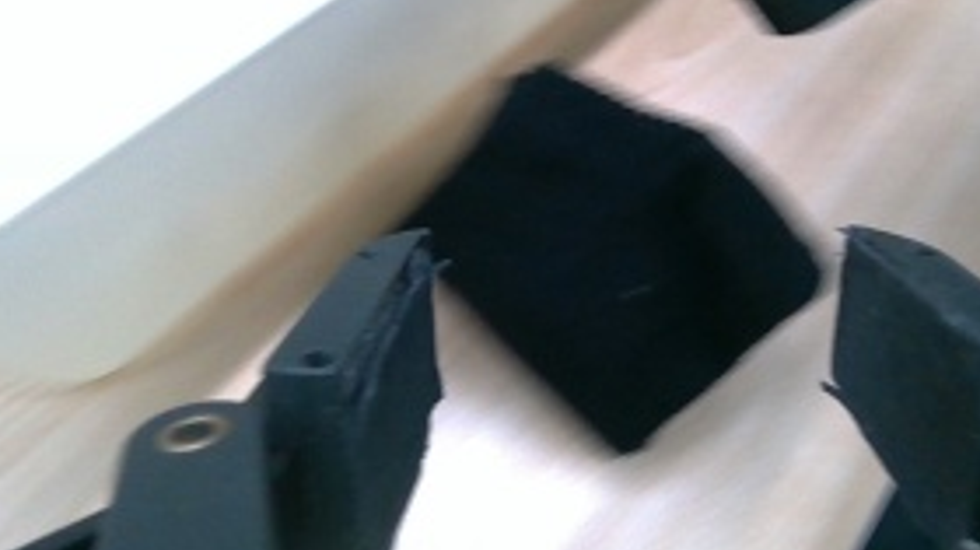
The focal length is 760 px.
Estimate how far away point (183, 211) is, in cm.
18.5
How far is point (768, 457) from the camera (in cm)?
20.4
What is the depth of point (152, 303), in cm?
19.7
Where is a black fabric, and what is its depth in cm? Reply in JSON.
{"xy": [628, 257], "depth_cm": 20.8}
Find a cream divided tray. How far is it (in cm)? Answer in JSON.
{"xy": [159, 15], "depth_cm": 27.6}
